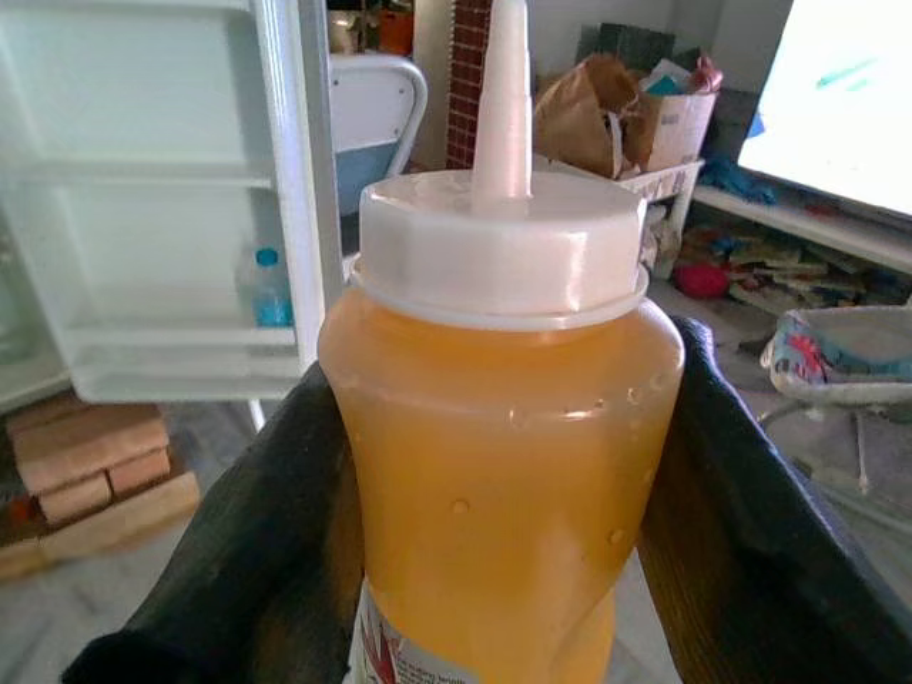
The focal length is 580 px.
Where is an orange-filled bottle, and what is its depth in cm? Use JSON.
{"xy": [502, 362], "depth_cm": 6.3}
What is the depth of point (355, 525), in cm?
7.4
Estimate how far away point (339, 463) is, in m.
0.067
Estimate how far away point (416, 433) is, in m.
0.064
